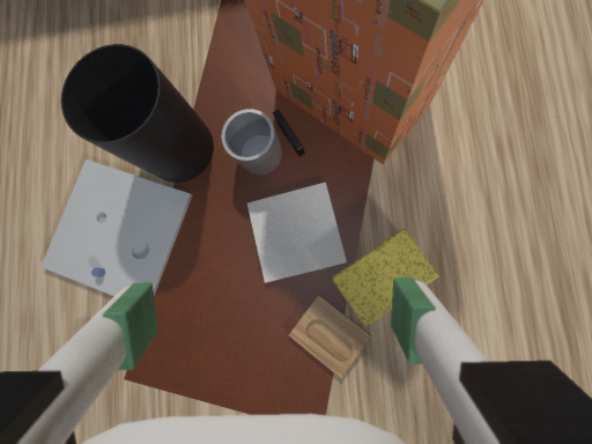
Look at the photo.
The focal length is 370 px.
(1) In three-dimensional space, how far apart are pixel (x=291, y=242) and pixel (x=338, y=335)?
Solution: approx. 11.9 centimeters
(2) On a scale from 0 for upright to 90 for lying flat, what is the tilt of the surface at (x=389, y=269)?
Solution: approx. 90°
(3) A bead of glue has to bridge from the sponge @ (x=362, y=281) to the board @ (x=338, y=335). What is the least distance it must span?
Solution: approx. 0.6 centimeters
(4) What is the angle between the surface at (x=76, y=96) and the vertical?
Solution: approx. 0°
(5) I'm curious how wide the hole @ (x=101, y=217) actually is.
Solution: approx. 1.4 centimeters
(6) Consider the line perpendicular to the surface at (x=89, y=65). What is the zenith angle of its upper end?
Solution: approx. 90°
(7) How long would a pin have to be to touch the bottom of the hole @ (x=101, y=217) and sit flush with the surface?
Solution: approx. 0.6 centimeters
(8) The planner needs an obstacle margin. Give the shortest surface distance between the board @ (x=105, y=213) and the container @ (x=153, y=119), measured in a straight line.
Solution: approx. 0.6 centimeters
